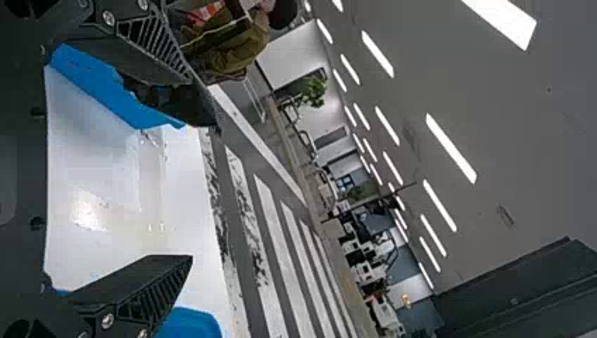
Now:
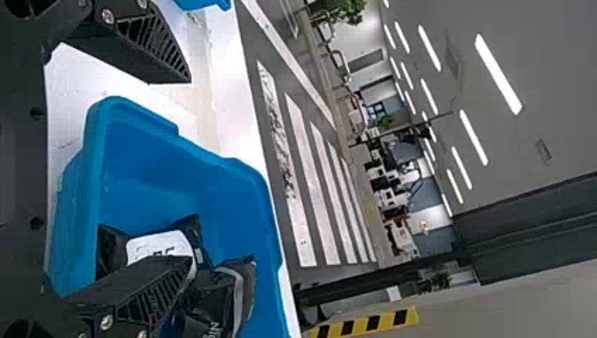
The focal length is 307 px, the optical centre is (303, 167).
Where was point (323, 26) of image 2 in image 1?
[288, 109]
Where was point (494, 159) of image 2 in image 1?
[462, 226]
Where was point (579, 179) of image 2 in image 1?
[543, 250]
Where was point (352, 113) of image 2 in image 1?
[322, 187]
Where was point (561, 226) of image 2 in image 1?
[539, 302]
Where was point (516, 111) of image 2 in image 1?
[472, 180]
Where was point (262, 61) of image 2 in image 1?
[230, 146]
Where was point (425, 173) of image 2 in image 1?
[400, 243]
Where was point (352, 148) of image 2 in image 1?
[324, 223]
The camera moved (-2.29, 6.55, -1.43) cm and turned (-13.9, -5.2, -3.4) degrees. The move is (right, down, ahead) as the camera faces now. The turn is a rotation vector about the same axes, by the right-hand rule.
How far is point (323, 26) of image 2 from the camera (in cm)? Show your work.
Same point in image 1: (288, 109)
Lens distortion: small
Corrected for the turn = (288, 109) rotated by (13.9, 5.2, 3.4) degrees = (322, 26)
Parallax in x = 322 - 323 = -1 px, too small to triangulate
Estimated depth ≈ 828.5 cm
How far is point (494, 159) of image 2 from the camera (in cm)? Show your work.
Same point in image 1: (462, 226)
Lens distortion: small
Corrected for the turn = (462, 226) rotated by (13.9, 5.2, 3.4) degrees = (494, 162)
Parallax in y = 162 - 159 = 3 px, too small to triangulate
Estimated depth ≈ 550.0 cm
